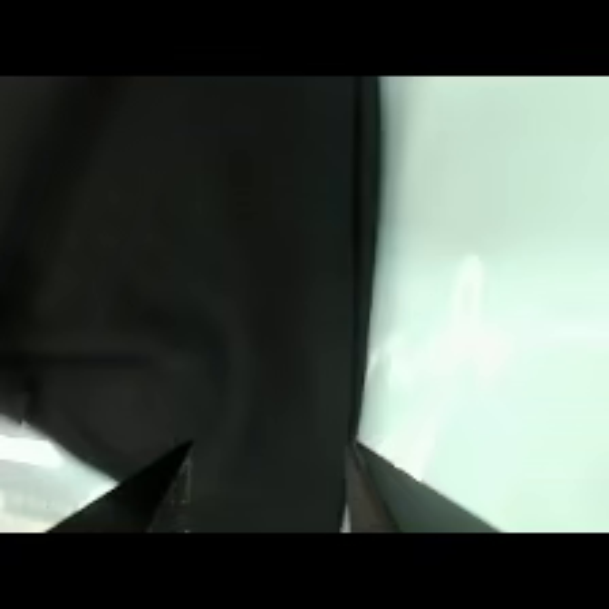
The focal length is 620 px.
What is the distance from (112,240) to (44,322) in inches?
3.49

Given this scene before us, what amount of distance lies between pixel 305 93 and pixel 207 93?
4.6 cm

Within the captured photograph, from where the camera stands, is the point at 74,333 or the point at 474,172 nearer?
the point at 474,172

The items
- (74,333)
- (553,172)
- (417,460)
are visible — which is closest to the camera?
(553,172)

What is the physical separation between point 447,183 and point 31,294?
25.6cm

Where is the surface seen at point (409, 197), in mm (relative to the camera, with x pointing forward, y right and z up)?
(215, 50, 49)

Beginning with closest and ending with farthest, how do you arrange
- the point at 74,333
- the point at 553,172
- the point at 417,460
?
the point at 553,172
the point at 417,460
the point at 74,333

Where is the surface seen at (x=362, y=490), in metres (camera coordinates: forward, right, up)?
(0.173, 0.027, -0.042)

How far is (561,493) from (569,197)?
10.5 cm

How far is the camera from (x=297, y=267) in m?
0.254

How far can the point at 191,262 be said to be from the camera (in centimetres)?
28.7

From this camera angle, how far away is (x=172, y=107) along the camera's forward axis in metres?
0.261

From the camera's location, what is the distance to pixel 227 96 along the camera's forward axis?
0.243 m

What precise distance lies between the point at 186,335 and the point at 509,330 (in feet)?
0.513

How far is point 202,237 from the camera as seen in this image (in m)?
0.278

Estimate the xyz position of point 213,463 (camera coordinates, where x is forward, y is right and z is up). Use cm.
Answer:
(33.4, -2.7, -6.7)

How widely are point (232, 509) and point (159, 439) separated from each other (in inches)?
2.23

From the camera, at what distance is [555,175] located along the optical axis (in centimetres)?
18.5

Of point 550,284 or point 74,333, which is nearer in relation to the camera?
point 550,284

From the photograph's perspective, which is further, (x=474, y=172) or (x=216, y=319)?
(x=216, y=319)

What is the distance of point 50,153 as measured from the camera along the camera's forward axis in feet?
1.028

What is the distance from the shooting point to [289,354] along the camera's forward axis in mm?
273

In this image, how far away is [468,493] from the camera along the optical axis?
0.247m
